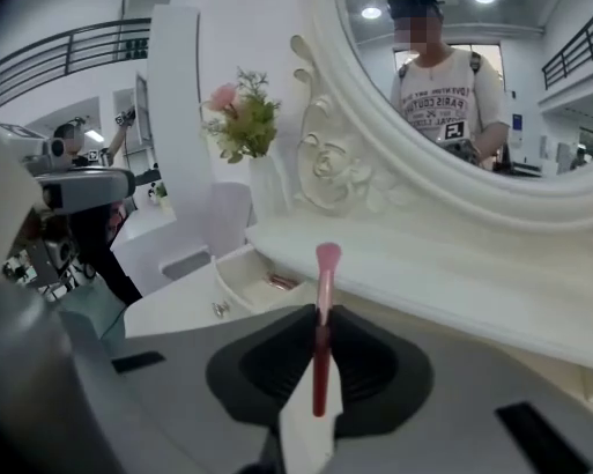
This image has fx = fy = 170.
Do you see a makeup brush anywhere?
Yes
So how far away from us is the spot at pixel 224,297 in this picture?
21.8 centimeters
